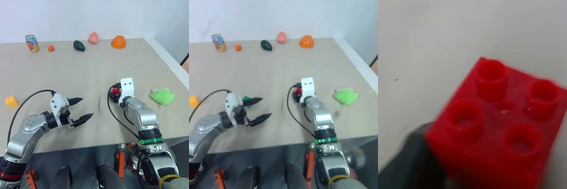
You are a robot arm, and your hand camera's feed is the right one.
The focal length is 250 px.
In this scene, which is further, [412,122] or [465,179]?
[412,122]

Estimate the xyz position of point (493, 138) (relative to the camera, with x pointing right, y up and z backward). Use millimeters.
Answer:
(6, -12, -68)

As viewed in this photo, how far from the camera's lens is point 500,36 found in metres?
0.13

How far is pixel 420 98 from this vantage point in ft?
0.37

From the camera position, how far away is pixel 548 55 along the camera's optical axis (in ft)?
0.40

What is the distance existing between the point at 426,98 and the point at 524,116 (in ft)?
0.18

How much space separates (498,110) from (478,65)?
0.02 m

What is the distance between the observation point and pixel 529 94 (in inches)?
2.87

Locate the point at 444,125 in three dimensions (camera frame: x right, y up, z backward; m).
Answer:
(-0.007, -0.009, -0.069)

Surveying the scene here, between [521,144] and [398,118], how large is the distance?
6.1 cm

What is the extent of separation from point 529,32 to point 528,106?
0.235 ft

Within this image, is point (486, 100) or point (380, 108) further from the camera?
point (380, 108)

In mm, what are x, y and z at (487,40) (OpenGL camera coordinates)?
(8, 29, -132)

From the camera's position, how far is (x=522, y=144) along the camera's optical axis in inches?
2.67

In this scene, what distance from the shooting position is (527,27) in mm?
135

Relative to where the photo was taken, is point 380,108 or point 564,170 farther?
point 380,108

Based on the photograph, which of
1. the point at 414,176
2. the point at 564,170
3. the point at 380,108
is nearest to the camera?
the point at 414,176

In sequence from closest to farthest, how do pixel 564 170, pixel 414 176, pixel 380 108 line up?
pixel 414 176, pixel 564 170, pixel 380 108

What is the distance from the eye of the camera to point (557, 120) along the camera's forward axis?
71 mm

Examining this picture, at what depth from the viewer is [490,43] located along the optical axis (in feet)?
0.43

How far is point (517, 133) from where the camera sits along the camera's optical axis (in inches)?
2.63
